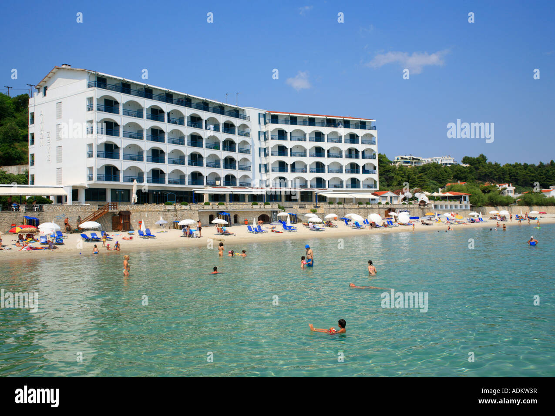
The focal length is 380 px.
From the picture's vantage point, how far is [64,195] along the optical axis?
4468 centimetres

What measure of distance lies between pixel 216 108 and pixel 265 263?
4041 centimetres

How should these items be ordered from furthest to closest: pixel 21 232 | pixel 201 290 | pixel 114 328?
pixel 21 232
pixel 201 290
pixel 114 328

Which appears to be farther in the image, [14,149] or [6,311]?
[14,149]

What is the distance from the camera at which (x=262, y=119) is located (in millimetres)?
65114

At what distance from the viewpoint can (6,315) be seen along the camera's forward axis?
13.5 m

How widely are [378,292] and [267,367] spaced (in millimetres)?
8655

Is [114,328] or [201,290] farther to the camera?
[201,290]

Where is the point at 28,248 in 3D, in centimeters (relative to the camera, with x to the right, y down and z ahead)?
(-1931, 316, 2930)

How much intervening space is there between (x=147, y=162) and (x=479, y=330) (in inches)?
1791

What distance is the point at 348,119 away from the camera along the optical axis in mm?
68803

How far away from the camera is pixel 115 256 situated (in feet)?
93.4

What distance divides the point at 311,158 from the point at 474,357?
191ft

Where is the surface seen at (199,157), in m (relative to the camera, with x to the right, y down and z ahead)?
(-11.60, -7.44, 55.92)

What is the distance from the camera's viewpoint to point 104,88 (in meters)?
45.9

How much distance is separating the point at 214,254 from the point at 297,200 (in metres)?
36.6

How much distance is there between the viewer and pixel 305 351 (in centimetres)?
998

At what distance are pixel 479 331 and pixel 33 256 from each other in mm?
29091

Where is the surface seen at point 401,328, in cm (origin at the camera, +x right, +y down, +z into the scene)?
(385, 373, 1174)

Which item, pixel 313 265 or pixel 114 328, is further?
pixel 313 265

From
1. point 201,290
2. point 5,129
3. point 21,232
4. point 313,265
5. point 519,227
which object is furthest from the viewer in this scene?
point 5,129

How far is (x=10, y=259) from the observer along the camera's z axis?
26875 mm

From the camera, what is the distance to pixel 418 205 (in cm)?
6460
